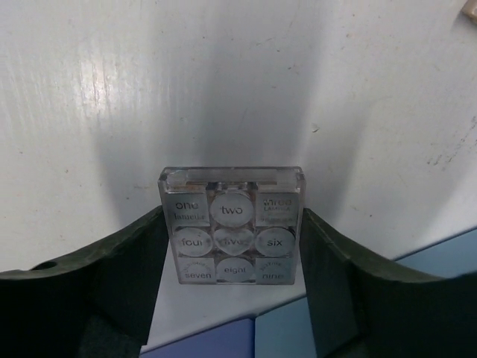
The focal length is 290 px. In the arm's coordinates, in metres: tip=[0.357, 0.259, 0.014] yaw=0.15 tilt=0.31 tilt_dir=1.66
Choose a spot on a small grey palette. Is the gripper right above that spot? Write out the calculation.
Small grey palette: pixel (234, 218)
Where the gripper would land: (233, 214)
Gap right in the picture ≈ 0.001 m
Gap up in the picture ≈ 0.008 m
Picture right, in the arm's axes = (cos(yaw), sin(yaw)) = (cos(0.15), sin(0.15)) = (0.989, 0.149)
Picture up, in the arm's axes = (-sin(yaw), cos(yaw)) = (-0.149, 0.989)
Move = gap right × picture right + gap up × picture up = 0.001 × (0.989, 0.149) + 0.008 × (-0.149, 0.989) = (0.000, 0.008) m
Goal = tip + move = (0.357, 0.259) + (0.000, 0.008) = (0.357, 0.267) m
Length of the move = √(0.000² + 0.008²) = 0.008 m
Lined up (within 0.02 m)? 0.008 < 0.02, so yes
